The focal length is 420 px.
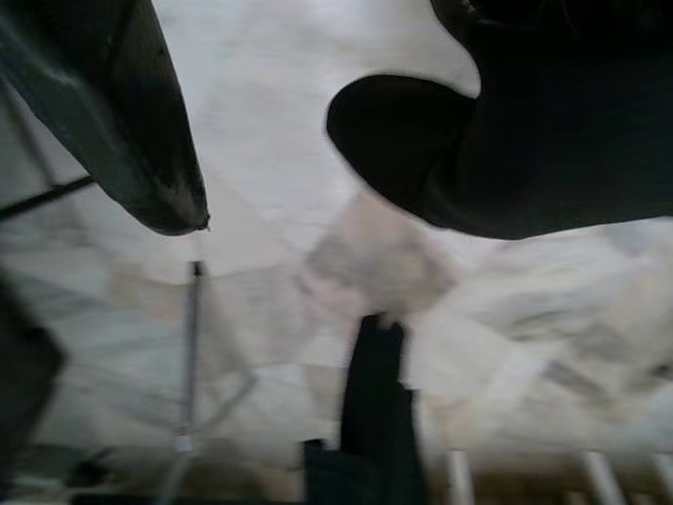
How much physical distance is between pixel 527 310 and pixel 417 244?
30.0 centimetres

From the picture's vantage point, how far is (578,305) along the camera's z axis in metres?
0.894

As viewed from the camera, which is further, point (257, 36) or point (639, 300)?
point (639, 300)

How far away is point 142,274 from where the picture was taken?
92.4cm

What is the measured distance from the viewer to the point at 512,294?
2.916 feet

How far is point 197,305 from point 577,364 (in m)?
0.889

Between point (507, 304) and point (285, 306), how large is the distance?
487 millimetres

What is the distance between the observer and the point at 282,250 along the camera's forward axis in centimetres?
86.8

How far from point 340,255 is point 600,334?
2.022ft

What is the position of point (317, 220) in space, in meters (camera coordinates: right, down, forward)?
(-0.038, -0.075, 0.825)

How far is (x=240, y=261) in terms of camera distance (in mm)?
890

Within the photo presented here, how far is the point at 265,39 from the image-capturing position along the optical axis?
2.116ft

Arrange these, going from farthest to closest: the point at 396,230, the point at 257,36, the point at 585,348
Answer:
the point at 585,348 → the point at 396,230 → the point at 257,36

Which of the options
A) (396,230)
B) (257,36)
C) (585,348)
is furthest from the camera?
(585,348)

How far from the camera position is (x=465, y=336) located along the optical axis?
0.967 metres

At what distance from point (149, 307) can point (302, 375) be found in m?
0.412

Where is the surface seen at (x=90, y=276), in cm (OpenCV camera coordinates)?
(-55.3, 4.0, 94.0)

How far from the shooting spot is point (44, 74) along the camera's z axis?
0.252 ft

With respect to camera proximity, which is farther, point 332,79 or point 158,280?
point 158,280

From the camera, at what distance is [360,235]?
0.835 m

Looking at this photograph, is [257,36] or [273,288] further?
[273,288]

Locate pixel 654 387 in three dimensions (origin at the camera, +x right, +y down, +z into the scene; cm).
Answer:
(77.9, 31.7, 101.8)

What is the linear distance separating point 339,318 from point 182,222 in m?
0.883
